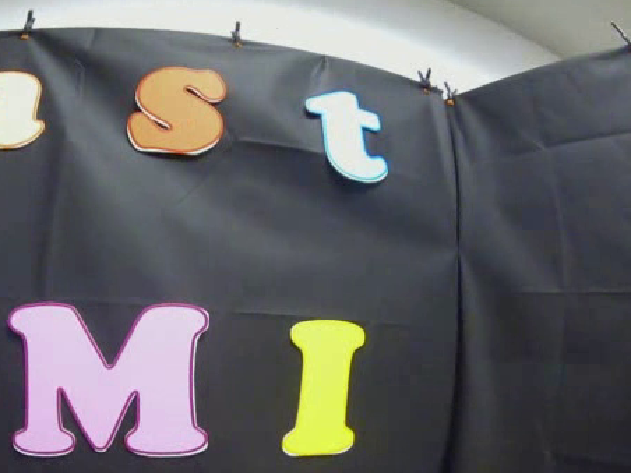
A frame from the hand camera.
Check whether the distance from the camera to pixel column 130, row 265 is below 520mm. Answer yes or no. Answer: no
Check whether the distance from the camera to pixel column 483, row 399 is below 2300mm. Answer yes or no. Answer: yes
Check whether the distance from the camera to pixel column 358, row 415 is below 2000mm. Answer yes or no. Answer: yes
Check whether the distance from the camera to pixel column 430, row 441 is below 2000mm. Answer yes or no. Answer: yes
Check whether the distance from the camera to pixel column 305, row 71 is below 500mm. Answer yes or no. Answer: no
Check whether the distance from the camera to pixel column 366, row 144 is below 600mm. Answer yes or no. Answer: no
